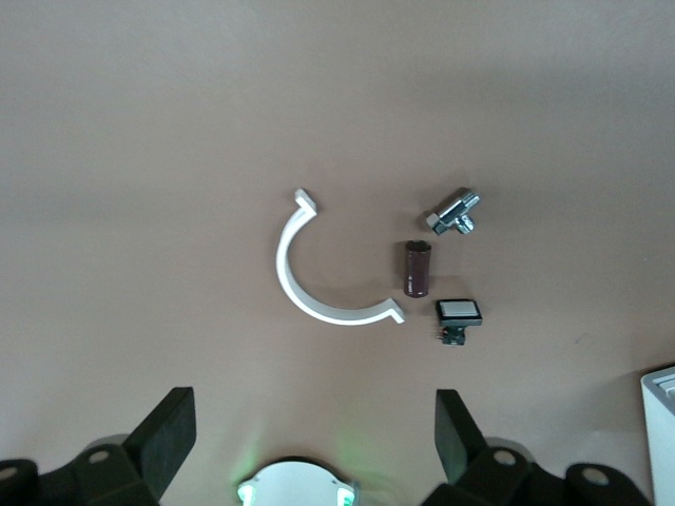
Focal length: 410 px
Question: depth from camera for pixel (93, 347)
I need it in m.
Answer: about 0.547 metres

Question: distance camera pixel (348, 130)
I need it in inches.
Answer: about 16.3 inches

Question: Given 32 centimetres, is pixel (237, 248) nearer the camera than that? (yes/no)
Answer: no

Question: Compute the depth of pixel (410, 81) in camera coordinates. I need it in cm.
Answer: about 39.3 centimetres

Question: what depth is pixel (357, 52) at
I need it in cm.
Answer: about 38.1 centimetres

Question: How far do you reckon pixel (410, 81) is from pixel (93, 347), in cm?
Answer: about 51.9 centimetres

